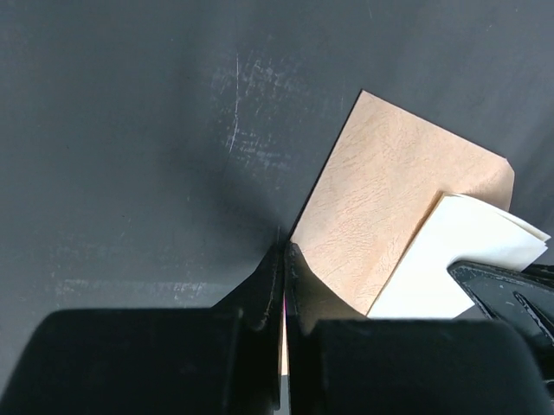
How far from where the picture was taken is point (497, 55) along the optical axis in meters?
0.141

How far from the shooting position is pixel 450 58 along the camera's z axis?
0.433ft

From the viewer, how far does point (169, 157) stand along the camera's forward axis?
109 millimetres

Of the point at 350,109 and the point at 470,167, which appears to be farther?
the point at 470,167

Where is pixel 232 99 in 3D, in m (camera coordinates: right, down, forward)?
(-0.016, -0.034, 0.107)

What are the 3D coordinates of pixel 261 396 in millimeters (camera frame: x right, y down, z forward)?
(-4, 36, 64)

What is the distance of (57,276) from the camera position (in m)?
0.115

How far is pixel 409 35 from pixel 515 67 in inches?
2.55

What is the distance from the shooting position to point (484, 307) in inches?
8.10

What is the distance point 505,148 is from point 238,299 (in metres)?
0.167

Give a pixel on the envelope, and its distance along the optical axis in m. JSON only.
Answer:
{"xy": [381, 199], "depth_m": 0.159}

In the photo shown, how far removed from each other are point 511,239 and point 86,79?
213 mm

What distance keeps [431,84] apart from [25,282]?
0.543ft

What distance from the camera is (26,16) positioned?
7.8cm

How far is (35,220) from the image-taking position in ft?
0.337

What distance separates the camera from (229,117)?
0.360ft

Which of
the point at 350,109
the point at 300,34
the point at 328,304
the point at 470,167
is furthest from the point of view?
the point at 470,167

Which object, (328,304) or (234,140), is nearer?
(328,304)
